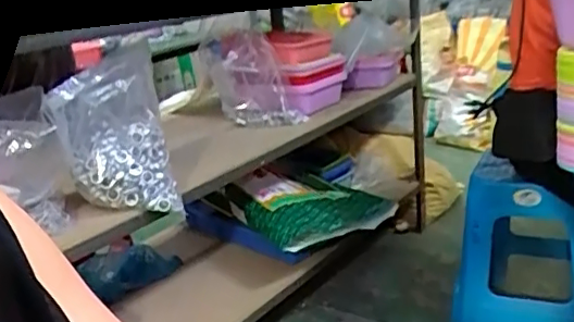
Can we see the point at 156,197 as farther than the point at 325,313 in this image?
No

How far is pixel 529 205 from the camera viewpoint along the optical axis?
137.2cm

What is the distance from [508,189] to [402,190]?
0.611m

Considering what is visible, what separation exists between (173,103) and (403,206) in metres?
0.839

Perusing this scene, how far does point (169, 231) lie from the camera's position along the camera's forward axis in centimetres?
189.1

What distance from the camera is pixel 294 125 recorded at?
1.517 metres

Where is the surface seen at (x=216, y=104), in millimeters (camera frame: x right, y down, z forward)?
(-191, -153, 1647)

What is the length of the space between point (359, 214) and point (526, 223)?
0.437m

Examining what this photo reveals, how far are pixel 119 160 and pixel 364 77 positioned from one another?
0.747m

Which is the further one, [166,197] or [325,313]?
[325,313]

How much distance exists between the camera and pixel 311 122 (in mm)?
1473

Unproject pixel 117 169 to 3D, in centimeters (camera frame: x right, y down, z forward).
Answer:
(-30.9, 1.5, 110.3)

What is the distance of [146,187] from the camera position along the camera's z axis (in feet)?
3.739

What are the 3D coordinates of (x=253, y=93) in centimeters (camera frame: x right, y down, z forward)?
(-8.6, -17.6, 156.1)

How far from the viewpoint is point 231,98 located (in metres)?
1.558

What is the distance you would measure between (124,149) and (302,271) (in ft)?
2.137

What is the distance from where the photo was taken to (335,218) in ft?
5.127

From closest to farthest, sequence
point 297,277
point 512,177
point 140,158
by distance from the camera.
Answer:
point 140,158
point 512,177
point 297,277

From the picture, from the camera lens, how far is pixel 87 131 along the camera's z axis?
1.084m

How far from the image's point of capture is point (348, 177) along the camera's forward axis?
2037 millimetres

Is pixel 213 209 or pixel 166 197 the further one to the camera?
pixel 213 209

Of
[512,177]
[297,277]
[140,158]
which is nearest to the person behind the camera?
[140,158]

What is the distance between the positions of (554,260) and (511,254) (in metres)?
0.146
